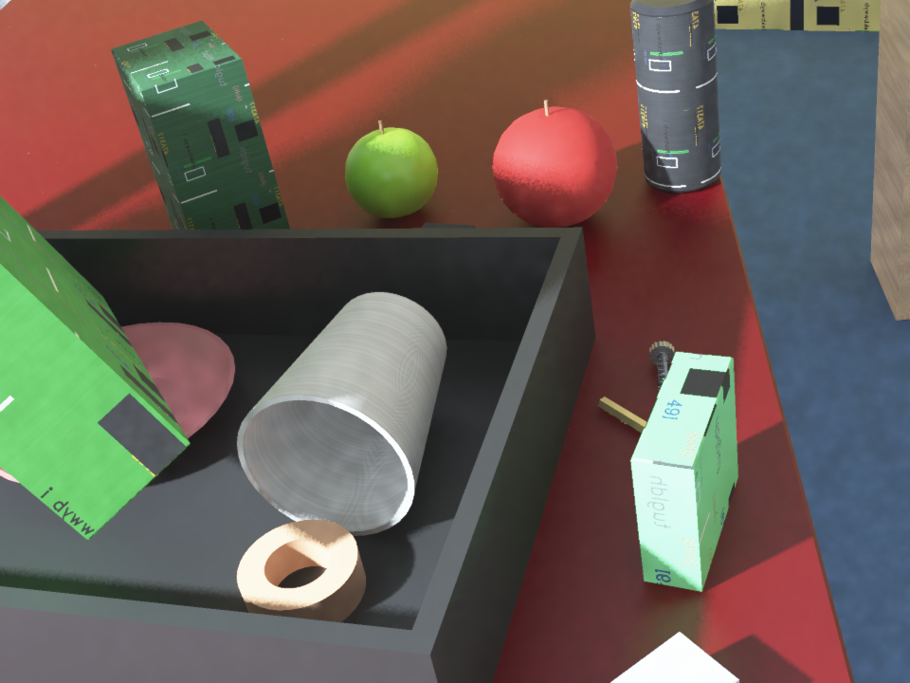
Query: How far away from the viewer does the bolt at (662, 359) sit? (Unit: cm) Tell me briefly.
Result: Looks like 65.7 cm.
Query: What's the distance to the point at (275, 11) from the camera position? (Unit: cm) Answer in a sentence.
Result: I'd estimate 128.9 cm.
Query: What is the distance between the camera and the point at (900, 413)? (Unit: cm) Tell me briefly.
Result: Maybe 182.5 cm.
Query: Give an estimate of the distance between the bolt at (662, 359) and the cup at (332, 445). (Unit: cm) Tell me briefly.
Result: Around 18.8 cm.
